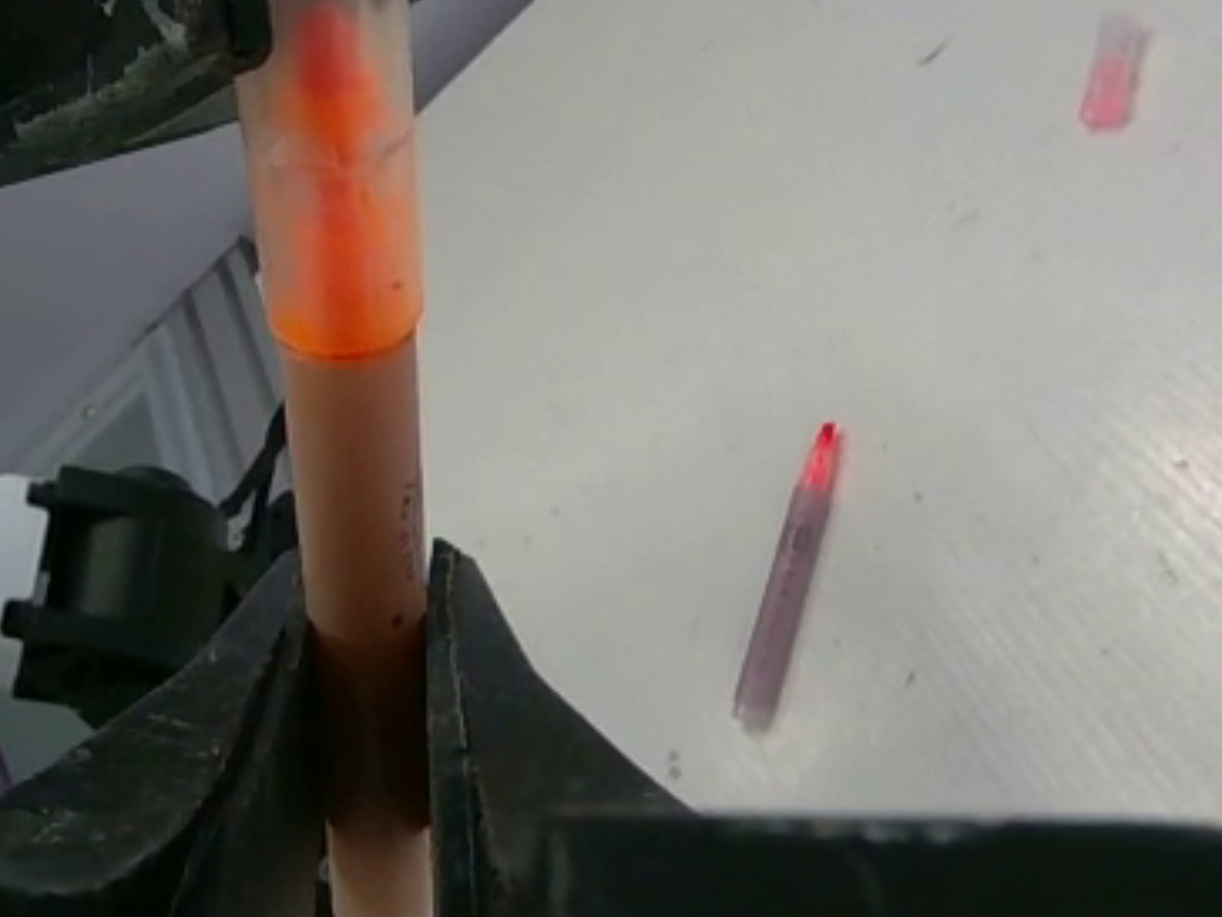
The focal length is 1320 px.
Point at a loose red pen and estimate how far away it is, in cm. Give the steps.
Position in the image: (787, 592)
Edge pixels: (748, 730), (830, 425)
Apparent span = sqrt((830 - 748)^2 + (730 - 425)^2) = 316 px
Real span: about 10.7 cm
Depth = focal length * real span / apparent span = 1320 * 10.7 / 316 = 44.7 cm
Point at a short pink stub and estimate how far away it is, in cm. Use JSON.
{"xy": [1112, 72], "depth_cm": 44.4}
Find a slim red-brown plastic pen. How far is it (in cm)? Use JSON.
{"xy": [350, 492], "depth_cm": 11.0}
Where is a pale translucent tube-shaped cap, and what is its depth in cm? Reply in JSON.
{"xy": [317, 21], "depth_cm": 8.5}
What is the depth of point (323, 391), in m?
0.104
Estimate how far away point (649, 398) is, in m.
0.513
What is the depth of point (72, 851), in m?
0.070
